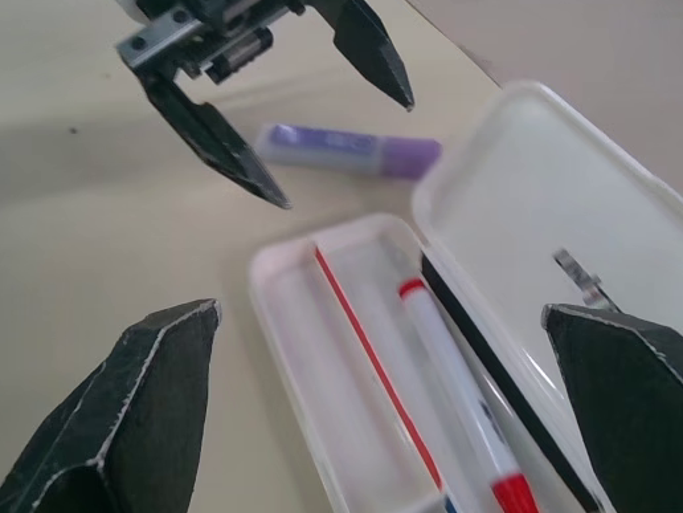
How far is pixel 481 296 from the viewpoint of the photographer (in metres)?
0.246

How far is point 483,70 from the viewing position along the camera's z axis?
0.385 meters

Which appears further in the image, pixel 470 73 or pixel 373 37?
pixel 470 73

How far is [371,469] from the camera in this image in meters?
0.206

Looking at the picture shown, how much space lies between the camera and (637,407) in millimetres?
75

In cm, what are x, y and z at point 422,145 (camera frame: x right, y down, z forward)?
(4.8, -6.5, 30.8)

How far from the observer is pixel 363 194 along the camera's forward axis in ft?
0.997

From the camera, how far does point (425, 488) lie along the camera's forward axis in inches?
7.95

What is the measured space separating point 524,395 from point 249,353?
0.398 feet

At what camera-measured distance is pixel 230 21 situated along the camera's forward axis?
0.726 feet

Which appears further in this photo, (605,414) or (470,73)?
(470,73)

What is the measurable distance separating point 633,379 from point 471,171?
0.622ft

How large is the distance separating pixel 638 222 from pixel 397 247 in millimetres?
112

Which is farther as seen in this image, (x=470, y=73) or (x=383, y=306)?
(x=470, y=73)

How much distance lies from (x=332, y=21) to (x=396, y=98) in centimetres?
4.6

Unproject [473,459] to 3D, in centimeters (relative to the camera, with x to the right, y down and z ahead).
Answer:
(5.3, 8.1, 20.7)

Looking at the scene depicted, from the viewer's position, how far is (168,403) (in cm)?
7.5
